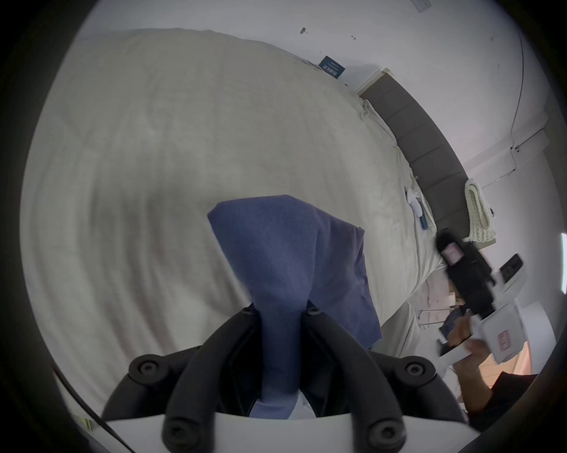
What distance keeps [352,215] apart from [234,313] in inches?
10.68

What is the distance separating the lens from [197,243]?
160 millimetres

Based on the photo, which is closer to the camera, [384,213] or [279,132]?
[279,132]

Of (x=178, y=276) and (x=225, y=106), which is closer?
(x=178, y=276)

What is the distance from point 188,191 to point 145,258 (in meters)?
0.085

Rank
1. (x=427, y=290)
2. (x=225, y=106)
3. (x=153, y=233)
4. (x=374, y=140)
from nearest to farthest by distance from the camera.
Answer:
(x=153, y=233) < (x=225, y=106) < (x=374, y=140) < (x=427, y=290)

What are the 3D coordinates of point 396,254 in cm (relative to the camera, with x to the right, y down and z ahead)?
(29.2, 7.3, 38.4)

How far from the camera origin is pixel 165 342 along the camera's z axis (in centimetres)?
11.0

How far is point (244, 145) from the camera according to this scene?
0.756 feet

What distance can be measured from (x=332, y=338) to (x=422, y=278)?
24.58 inches

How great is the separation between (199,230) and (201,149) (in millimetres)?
107

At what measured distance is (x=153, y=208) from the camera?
5.64 inches

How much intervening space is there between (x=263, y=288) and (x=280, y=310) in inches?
0.66

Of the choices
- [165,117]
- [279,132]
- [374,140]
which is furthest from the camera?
[374,140]

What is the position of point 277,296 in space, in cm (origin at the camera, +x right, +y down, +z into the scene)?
(-0.3, 4.1, 9.5)

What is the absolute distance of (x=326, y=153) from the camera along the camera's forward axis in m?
0.342

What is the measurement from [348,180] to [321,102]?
312mm

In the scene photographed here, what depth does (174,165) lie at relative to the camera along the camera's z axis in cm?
16.7

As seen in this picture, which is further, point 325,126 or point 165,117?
point 325,126

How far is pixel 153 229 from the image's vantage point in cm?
13.9

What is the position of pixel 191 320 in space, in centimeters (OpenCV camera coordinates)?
(-8.6, 8.8, 13.2)

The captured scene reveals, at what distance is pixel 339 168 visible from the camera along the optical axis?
351 mm

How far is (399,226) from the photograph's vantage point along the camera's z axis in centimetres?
44.5
